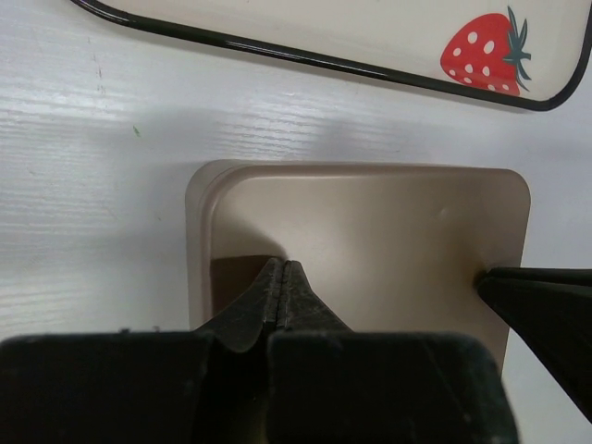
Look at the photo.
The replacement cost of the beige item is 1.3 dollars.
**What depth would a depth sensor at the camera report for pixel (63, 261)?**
I'd estimate 17.7 centimeters.

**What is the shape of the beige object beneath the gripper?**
Rectangular with rounded corners

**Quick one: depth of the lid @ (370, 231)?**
I'd say 16.4 centimeters.

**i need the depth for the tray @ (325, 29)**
About 20.0 centimeters from the camera.

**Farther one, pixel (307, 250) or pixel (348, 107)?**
Pixel (348, 107) is further away.

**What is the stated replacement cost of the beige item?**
1.3 dollars

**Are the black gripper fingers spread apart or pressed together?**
Spread apart

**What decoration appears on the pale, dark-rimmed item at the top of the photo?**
A red strawberry

